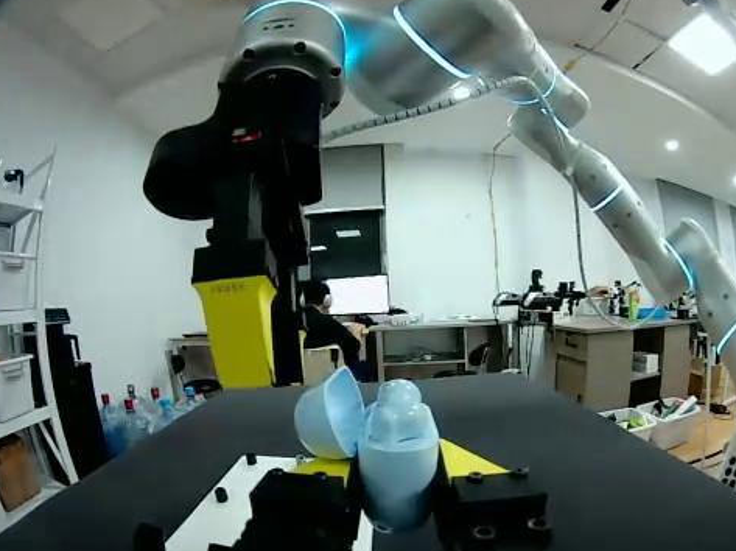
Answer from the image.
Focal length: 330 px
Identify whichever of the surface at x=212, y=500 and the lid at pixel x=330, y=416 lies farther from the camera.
Probably the surface at x=212, y=500.

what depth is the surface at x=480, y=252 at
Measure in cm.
Around 272.8 cm.

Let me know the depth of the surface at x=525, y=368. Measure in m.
About 2.129 m.

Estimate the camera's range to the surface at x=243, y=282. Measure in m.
0.102 m, roughly.

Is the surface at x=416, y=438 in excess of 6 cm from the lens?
yes

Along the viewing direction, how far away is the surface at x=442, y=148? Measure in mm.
2928 mm, roughly.

